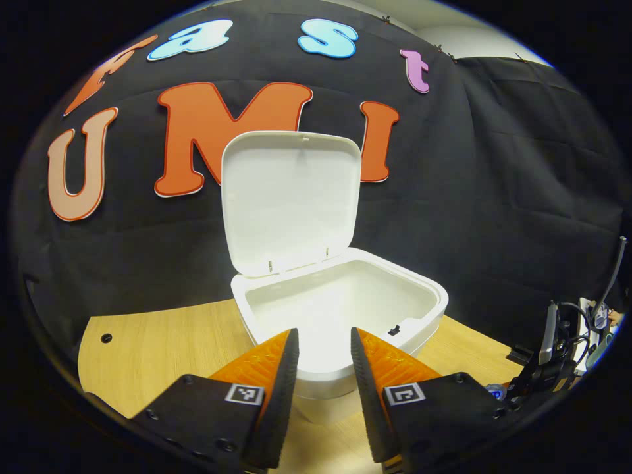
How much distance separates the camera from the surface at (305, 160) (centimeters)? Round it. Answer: From where the picture was taken, the surface at (305, 160) is about 26 cm away.
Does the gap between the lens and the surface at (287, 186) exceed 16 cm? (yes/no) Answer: Yes.
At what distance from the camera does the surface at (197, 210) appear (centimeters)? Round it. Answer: The camera is separated from the surface at (197, 210) by 46 cm.
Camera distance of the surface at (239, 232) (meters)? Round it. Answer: From the lens, the surface at (239, 232) is about 0.25 m away.
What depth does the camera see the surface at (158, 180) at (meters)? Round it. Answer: The range from the camera to the surface at (158, 180) is 0.38 m.
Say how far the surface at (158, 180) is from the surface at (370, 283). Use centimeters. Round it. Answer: The Euclidean distance from the surface at (158, 180) to the surface at (370, 283) measures 52 cm.
